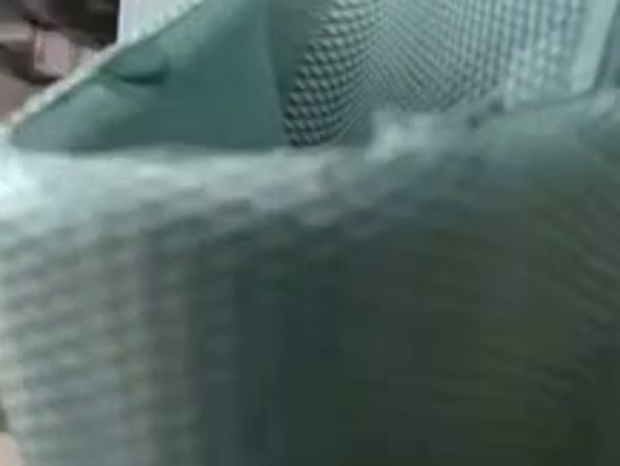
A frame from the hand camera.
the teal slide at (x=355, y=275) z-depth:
0.053 m
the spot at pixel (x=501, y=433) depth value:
0.061 m
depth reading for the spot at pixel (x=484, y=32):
0.075 m
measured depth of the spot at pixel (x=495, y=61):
0.072 m
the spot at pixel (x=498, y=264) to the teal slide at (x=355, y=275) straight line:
0.010 m
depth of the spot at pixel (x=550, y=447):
0.063 m
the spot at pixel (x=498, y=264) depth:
0.057 m
